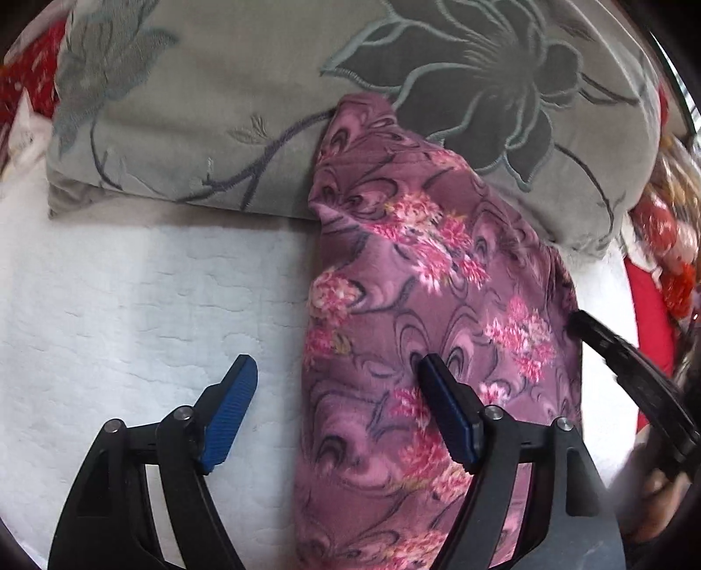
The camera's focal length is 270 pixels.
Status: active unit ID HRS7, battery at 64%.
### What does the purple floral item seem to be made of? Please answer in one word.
Fabric

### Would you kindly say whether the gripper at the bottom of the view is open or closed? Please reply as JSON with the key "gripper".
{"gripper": "open"}

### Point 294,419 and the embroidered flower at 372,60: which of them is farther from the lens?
The more distant is point 294,419.

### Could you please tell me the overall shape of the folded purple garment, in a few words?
Long and roughly rectangular

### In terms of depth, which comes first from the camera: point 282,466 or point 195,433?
Looks like point 195,433.

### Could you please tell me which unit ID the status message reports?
Unit ID HRS7

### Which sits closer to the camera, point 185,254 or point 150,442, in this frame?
Point 150,442 is nearer the lens.

